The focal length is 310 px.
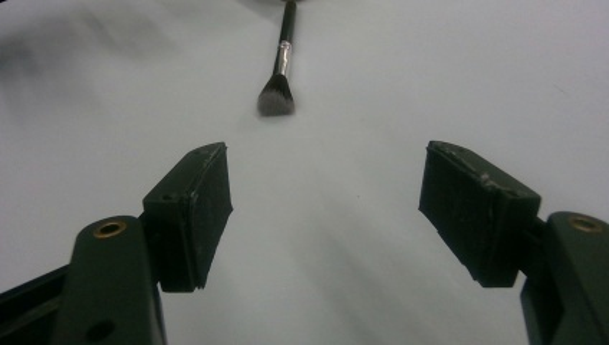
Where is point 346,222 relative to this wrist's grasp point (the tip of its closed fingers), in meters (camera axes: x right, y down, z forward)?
(0.014, 0.020, 0.057)

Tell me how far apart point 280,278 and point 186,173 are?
0.303 feet

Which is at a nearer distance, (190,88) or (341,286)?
(341,286)

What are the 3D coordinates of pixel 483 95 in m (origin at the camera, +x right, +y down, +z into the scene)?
(0.122, -0.052, 0.211)

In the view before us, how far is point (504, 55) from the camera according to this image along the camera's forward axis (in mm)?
232

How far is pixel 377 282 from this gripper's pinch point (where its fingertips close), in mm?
63

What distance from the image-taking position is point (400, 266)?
0.151 metres

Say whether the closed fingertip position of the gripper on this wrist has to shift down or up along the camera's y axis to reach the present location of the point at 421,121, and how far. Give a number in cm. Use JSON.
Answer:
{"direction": "up", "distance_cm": 4.0}

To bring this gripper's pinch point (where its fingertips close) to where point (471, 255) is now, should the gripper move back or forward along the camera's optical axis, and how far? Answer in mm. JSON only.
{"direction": "back", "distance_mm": 30}

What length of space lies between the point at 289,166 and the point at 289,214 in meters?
0.035

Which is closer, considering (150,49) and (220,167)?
(220,167)

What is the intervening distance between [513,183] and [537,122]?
5.98 inches

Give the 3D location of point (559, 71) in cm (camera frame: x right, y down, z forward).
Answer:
(17.7, -7.0, 21.5)

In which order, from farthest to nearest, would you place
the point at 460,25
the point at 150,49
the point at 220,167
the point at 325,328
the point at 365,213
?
the point at 150,49, the point at 460,25, the point at 365,213, the point at 325,328, the point at 220,167

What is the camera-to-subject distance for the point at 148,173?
0.210m

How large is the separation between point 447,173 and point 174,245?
0.250 ft

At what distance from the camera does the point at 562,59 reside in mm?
221

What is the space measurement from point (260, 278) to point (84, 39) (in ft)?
1.112

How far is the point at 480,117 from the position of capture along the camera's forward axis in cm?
20.0

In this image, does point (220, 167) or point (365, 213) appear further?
point (365, 213)

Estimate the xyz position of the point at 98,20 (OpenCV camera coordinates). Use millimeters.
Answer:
(-235, -173, 354)

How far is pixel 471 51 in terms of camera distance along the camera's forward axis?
24.1cm

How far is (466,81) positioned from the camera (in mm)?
221

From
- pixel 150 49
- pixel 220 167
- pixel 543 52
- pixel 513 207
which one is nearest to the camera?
pixel 513 207

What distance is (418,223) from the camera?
0.163 meters

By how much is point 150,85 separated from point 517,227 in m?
0.282

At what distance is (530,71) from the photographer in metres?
0.219
